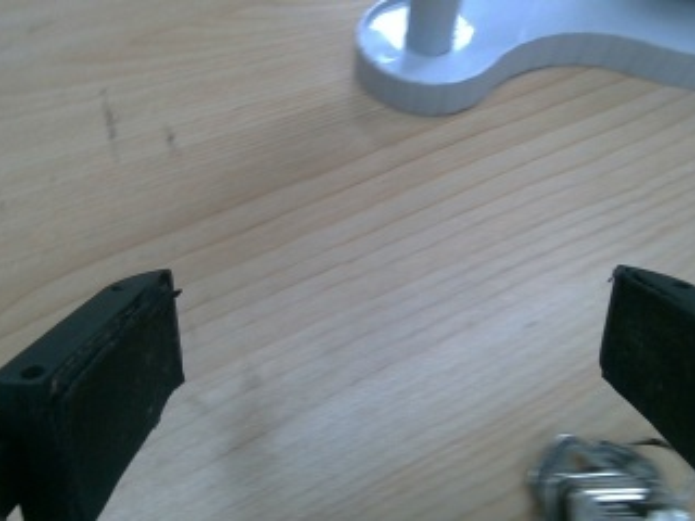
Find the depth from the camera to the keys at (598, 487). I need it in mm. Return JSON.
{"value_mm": 118}
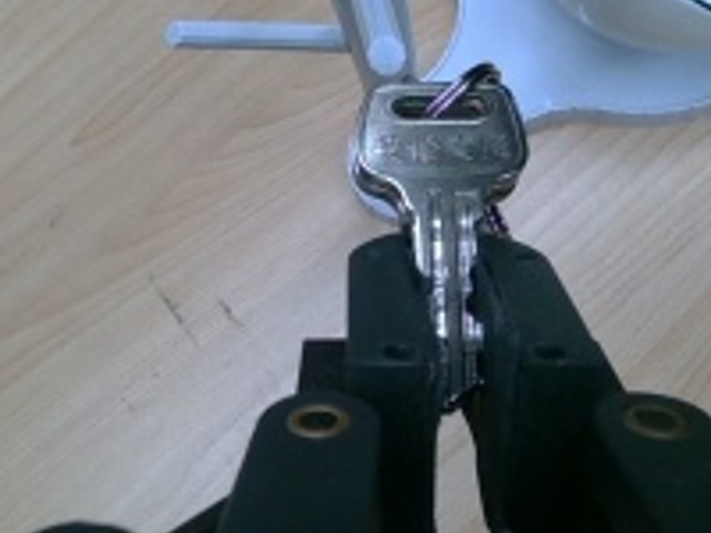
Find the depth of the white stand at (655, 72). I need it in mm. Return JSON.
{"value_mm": 332}
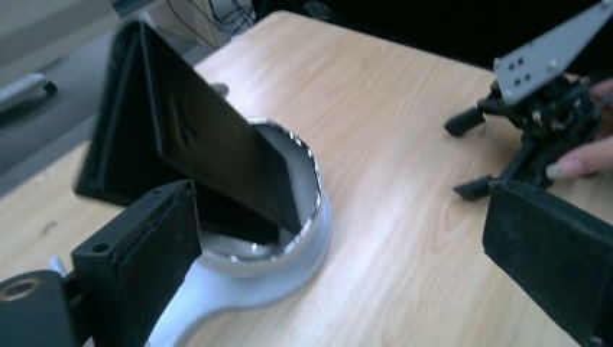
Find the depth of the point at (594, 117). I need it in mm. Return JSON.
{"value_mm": 250}
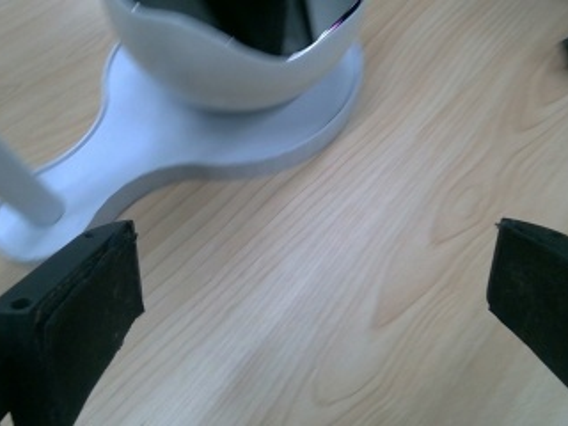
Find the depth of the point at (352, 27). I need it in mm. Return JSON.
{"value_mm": 189}
